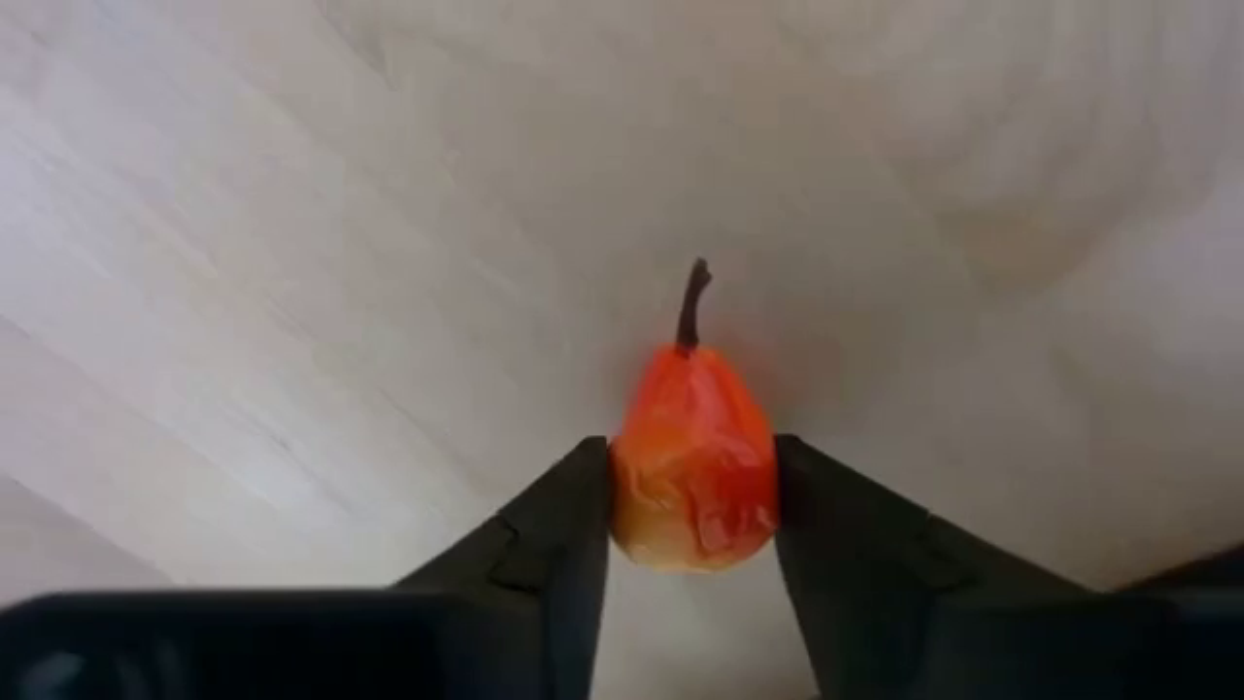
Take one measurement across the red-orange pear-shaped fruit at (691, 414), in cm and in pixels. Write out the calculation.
Actual size ≈ 4.4 cm
Edges: (686, 285), (699, 571)
Apparent size = √((699 − 686)² + (571 − 285)²) = 286 px
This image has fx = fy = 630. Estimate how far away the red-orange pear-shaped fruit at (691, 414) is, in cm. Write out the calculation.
Depth = focal length × actual size / apparent size = 630 × 4.4 / 286 = 9.7 cm
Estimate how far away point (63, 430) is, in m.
0.135
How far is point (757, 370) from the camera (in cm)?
10.1
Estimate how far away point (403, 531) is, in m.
0.133
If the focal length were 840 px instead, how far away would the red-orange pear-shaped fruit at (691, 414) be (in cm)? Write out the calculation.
Depth = focal length × actual size / apparent size = 840 × 4.4 / 286 = 12.9 cm
